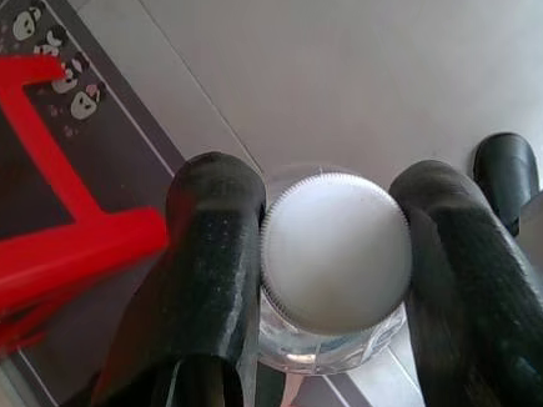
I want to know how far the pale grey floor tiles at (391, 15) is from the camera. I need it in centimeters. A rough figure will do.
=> 60
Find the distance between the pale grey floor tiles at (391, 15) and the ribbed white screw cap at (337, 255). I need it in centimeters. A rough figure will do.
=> 58
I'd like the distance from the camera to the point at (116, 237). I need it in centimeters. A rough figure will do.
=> 63
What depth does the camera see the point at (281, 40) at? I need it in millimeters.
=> 647
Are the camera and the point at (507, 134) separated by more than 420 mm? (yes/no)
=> Yes
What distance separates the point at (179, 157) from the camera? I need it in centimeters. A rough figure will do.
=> 73
